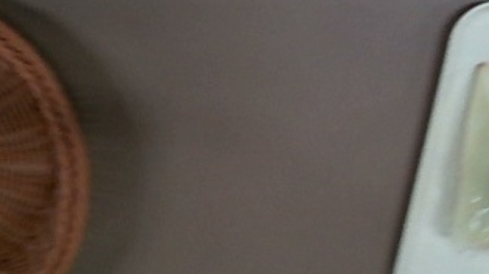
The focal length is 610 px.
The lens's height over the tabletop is 47.1 centimeters.
